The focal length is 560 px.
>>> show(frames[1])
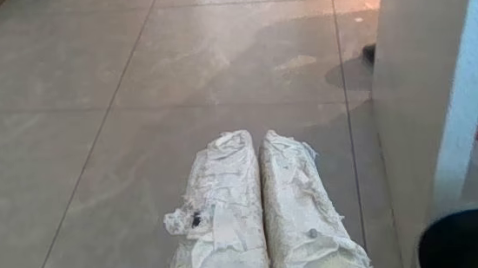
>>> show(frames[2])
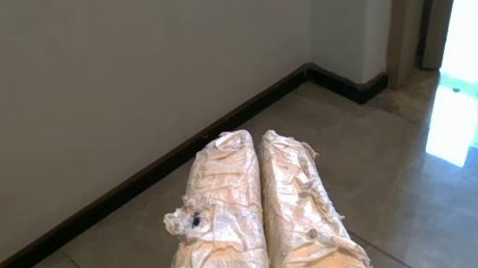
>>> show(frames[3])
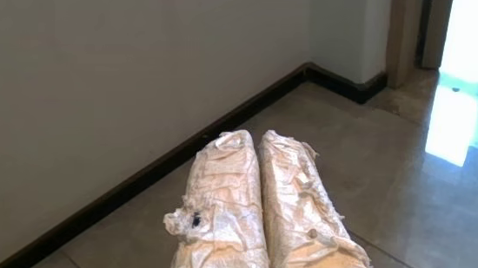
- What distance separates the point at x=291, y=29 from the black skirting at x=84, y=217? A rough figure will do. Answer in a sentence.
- The point at x=291, y=29 and the black skirting at x=84, y=217 sit about 2 ft from each other.
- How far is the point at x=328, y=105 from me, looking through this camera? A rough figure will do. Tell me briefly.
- The depth at the point at x=328, y=105 is 5 ft.
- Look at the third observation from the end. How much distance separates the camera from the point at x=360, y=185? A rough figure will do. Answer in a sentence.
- The distance from the camera to the point at x=360, y=185 is 4 ft.
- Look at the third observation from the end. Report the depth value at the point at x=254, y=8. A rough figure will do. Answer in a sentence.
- The z-distance from the camera to the point at x=254, y=8 is 6 ft.
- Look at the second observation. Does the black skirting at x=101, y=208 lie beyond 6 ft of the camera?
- No
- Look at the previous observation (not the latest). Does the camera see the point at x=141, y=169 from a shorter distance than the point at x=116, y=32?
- No
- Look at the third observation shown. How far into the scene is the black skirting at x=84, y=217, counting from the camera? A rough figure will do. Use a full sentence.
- The distance from the camera to the black skirting at x=84, y=217 comes out to 4 ft.
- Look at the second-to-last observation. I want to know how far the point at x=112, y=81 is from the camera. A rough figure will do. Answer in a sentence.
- The z-distance from the camera to the point at x=112, y=81 is 3 ft.
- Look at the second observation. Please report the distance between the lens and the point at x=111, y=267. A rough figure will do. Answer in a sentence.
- The distance between the lens and the point at x=111, y=267 is 3 ft.
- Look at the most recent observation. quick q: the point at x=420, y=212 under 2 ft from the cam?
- No
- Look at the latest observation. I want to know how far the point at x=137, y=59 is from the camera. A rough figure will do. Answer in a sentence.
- The point at x=137, y=59 has a depth from the camera of 3 ft.
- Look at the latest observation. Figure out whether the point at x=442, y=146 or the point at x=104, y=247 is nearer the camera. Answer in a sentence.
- Of the two, the point at x=104, y=247 and the point at x=442, y=146, the one nearest the camera is the point at x=104, y=247.
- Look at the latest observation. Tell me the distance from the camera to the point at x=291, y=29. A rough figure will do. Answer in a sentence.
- From where the picture was taken, the point at x=291, y=29 is about 4 ft away.
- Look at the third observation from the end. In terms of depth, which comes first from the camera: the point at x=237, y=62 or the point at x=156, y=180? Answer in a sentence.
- Of the point at x=237, y=62 and the point at x=156, y=180, the shallower in depth is the point at x=156, y=180.
